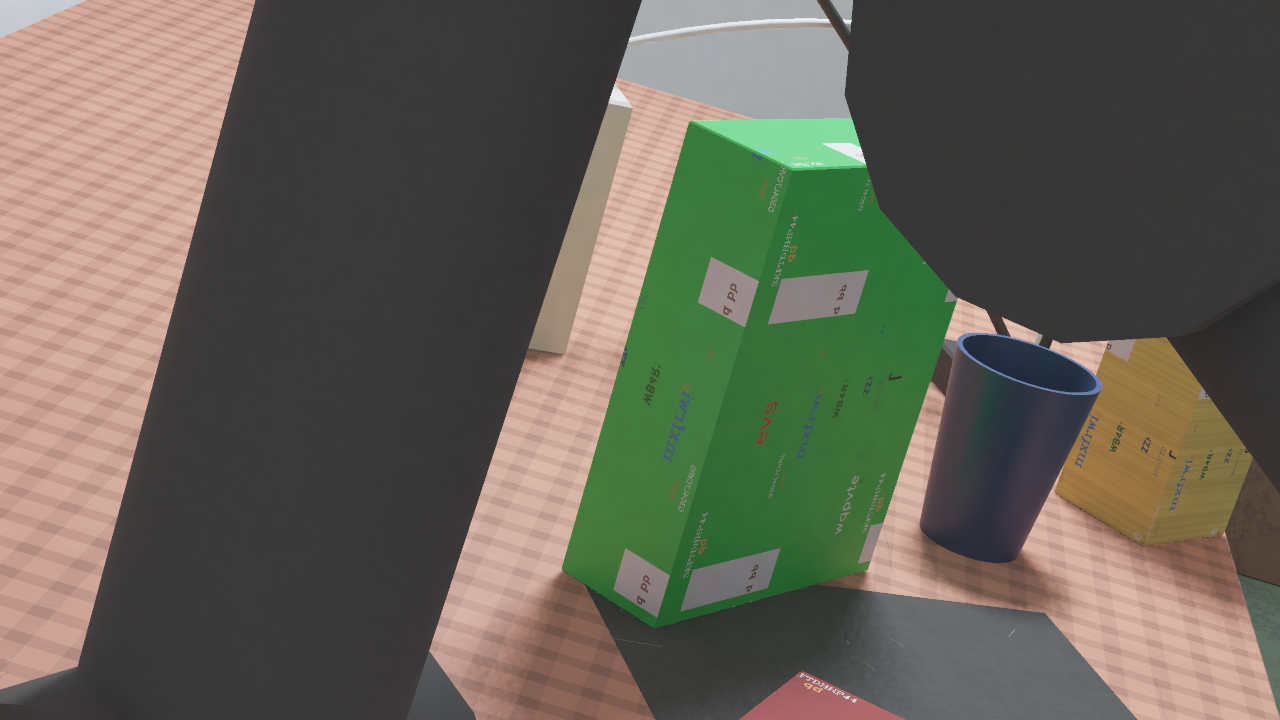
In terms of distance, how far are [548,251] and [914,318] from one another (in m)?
0.673

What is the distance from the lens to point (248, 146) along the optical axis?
0.415 m

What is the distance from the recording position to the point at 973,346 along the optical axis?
122.6cm

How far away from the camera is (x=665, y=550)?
1.022 meters

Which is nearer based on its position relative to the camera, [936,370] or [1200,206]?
[1200,206]

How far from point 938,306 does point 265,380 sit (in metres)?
0.710

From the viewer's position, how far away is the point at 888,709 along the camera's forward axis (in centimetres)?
101.9

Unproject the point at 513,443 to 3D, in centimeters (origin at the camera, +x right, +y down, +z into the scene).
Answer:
(-6.3, 4.2, 118.9)

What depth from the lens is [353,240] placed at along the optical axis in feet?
1.340

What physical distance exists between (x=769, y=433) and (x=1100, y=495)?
34.6 centimetres

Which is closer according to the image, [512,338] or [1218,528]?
[512,338]

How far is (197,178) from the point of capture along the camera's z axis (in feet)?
4.771

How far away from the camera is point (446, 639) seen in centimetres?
97.0

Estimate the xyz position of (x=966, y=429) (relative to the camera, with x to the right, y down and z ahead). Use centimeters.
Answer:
(16.4, 3.5, 119.1)

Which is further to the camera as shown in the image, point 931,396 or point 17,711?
point 931,396

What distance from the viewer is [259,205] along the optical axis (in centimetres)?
41.5

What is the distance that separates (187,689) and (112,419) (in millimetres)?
662
